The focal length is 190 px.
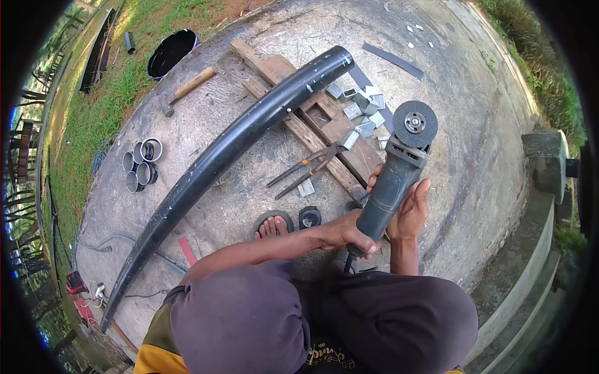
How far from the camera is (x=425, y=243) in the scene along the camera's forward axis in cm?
51.0

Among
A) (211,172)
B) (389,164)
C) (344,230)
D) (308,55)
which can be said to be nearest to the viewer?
(389,164)

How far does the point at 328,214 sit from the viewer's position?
0.509 metres

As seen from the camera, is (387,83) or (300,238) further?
(387,83)

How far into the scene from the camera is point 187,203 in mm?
398

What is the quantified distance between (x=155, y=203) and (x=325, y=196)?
535mm

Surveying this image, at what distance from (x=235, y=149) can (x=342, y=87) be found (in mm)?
337

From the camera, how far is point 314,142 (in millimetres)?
442

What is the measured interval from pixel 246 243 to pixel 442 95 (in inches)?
28.67

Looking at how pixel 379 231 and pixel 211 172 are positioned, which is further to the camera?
pixel 211 172

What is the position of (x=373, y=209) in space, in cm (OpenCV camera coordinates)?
(11.8, 3.2, 28.8)

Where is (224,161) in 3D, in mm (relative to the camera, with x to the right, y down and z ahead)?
(-159, -59, 381)

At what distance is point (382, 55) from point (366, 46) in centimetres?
5.8

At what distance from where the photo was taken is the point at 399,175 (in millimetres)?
252

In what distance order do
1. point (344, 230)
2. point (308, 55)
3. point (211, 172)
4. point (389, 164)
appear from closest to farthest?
point (389, 164)
point (344, 230)
point (211, 172)
point (308, 55)

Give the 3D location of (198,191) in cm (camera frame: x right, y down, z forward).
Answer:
(-22.9, 0.4, 39.5)

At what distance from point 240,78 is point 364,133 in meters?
0.379

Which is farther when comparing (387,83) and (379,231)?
(387,83)

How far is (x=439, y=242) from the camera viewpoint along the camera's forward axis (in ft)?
1.666

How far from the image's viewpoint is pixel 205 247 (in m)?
0.512

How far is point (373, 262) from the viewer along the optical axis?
515 mm

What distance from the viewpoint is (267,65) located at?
0.414 meters

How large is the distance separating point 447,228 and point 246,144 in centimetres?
67.1
